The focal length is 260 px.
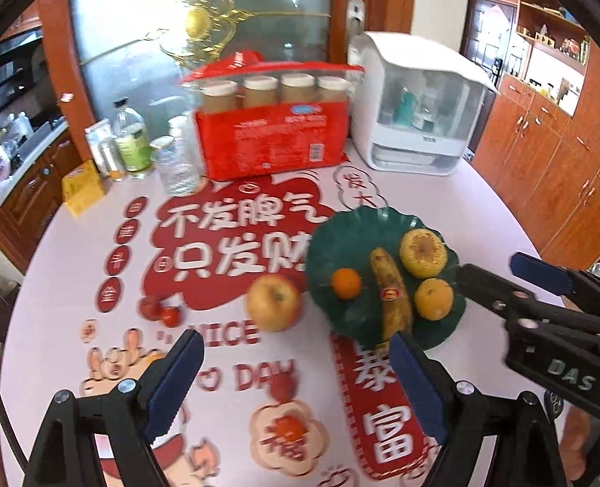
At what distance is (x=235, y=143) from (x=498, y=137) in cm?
211.8

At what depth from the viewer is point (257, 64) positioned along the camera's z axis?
358 millimetres

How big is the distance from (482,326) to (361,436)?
0.24m

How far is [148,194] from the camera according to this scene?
470 mm

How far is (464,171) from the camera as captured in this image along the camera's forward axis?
1.894 ft

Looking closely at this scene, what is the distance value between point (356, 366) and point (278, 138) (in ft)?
1.27

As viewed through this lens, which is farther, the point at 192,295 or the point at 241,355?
the point at 192,295

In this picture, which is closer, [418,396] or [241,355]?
[418,396]

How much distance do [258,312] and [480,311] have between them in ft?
1.09

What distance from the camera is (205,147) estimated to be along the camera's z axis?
42.4 cm

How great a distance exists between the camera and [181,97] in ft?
1.63

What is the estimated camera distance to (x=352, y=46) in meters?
0.42

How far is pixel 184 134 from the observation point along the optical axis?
46.8cm

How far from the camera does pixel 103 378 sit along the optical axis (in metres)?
0.23

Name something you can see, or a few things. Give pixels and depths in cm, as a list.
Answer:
- green plate (337, 240): 37.7 cm
- red apple (274, 302): 26.8 cm

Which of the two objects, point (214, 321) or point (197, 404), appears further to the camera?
point (214, 321)

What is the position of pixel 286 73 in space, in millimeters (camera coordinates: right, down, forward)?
(-21, -299, 380)

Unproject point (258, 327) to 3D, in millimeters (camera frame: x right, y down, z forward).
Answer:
(-47, 94, 277)
